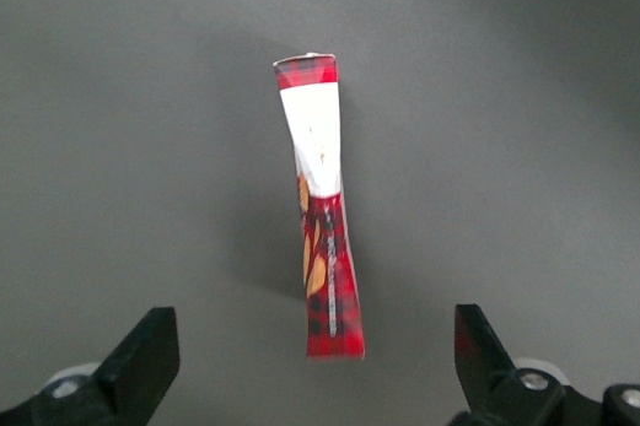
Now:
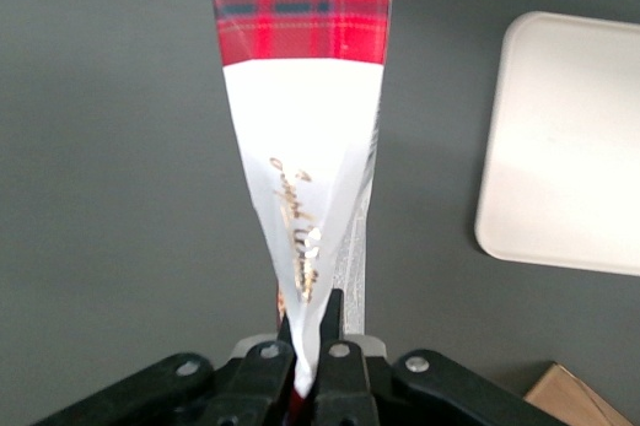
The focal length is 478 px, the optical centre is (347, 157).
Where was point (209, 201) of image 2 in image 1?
[375, 282]
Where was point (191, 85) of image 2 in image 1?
[415, 146]
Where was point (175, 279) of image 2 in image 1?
[295, 353]
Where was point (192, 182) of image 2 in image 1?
[366, 253]
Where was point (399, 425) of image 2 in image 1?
on the gripper
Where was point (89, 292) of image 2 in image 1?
[187, 331]
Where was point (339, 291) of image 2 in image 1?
on the gripper
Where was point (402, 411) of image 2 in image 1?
on the gripper
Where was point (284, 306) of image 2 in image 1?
moved
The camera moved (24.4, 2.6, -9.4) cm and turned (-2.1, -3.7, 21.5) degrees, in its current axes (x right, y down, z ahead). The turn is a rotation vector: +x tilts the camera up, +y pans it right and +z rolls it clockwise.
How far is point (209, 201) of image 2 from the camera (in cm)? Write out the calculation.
In image 1: (375, 282)
Lens distortion: small
With the camera's turn undone = (375, 282) rotated by (2.1, 3.7, -21.5) degrees = (446, 240)
Shift in x = 446 - 209 = 237 px
Pixels from centre = 446 - 347 = 99 px
Depth = (focal length × move right - pixels from centre × move ahead) / shift = (478 × 24.4 - 99 × (-9.4)) / 237 = (11663.2 - (-930.6)) / 237 = 12593.8 / 237 = 53.1 cm
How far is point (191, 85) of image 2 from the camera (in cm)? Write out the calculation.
In image 1: (415, 146)
Lens distortion: small
With the camera's turn undone = (415, 146) rotated by (2.1, 3.7, -21.5) degrees = (434, 98)
Shift in x = 434 - 191 = 243 px
Pixels from centre = 434 - 347 = 87 px
Depth = (focal length × move right - pixels from centre × move ahead) / shift = (478 × 24.4 - 87 × (-9.4)) / 243 = (11663.2 - (-817.8)) / 243 = 12481 / 243 = 51.4 cm
